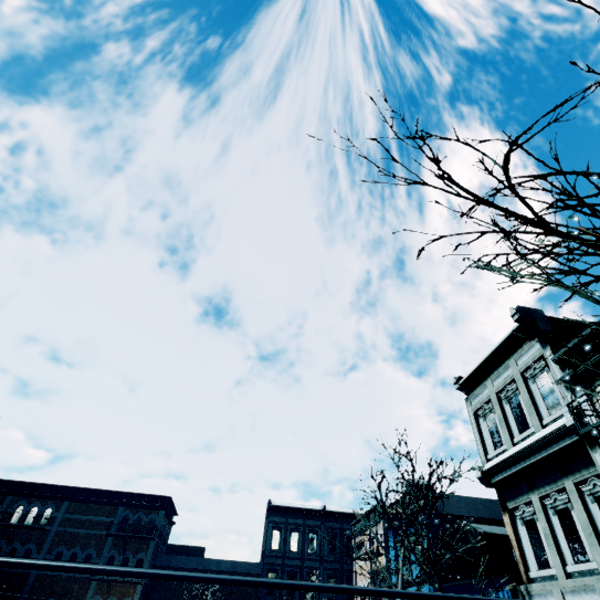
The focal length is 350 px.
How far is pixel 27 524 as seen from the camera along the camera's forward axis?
85.4 feet

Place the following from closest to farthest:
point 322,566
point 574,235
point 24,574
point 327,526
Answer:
point 574,235, point 24,574, point 322,566, point 327,526

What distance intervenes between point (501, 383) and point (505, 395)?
17.1 inches

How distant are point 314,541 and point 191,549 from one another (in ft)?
36.9

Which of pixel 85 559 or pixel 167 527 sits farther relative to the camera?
pixel 167 527

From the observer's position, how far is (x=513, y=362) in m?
13.1

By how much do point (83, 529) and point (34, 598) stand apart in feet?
89.8

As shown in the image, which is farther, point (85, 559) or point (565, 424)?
point (85, 559)

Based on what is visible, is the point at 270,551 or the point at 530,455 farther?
the point at 270,551

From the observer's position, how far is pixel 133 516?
2708 centimetres

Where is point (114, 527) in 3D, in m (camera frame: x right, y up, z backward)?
(-13.61, -16.86, -26.34)

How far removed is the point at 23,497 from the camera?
26933mm

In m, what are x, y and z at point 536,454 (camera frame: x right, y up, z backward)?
(7.79, -5.08, -11.25)

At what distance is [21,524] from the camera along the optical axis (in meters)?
25.8

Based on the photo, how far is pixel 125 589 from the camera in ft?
79.5

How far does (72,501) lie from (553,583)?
101 feet

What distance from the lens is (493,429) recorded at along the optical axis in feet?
45.7

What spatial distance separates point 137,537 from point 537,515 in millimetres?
26270

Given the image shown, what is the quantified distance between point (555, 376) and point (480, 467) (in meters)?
4.94

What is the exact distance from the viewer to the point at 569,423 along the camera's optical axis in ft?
32.4

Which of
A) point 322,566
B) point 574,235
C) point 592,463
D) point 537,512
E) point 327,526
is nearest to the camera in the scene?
point 574,235

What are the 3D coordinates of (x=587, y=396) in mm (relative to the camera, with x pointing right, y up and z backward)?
(8420, -2817, -10001)

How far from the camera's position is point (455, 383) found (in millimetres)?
16281
